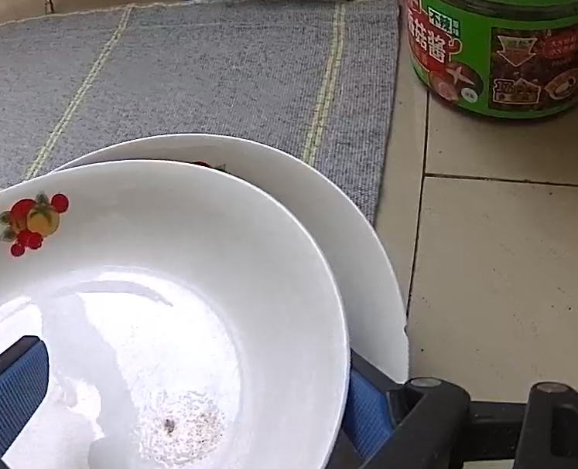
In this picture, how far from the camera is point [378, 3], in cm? 30.5 centimeters.
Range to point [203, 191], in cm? Approximately 16.2 centimeters.
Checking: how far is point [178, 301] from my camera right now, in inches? Roughly 6.2 inches from the viewpoint.
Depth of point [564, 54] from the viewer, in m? It's roughly 0.209 meters from the lens.
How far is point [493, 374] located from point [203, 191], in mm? Looks like 116 millimeters.
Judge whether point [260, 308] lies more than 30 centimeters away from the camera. No
